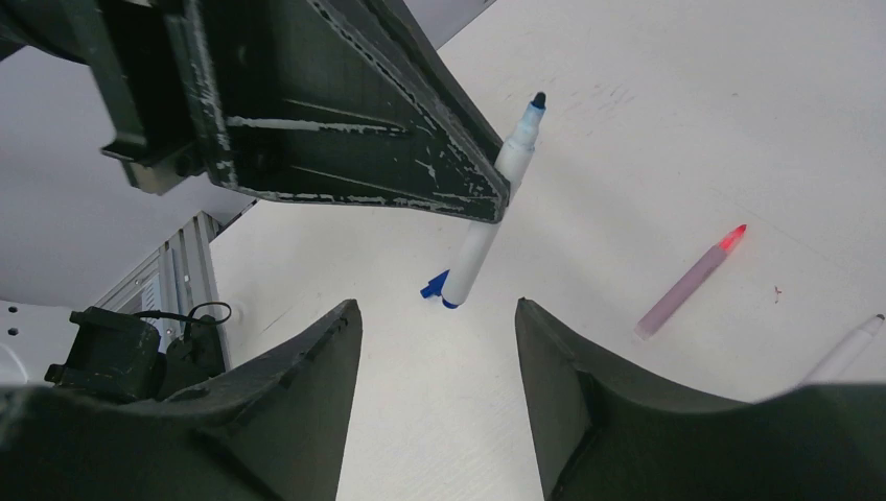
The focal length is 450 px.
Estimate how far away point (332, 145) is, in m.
0.131
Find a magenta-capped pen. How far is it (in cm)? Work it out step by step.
Location: (712, 260)
Endpoints: (639, 335), (745, 224)
Apparent size = √((745 − 639)² + (335 − 224)²) = 153 px
Real size ≈ 10.6 cm
Distance = focal length × real size / apparent size = 450 × 10.6 / 153 = 31.2 cm
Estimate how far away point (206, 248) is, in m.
0.614
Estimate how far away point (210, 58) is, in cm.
10.8
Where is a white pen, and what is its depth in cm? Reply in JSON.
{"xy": [854, 343], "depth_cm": 25.2}
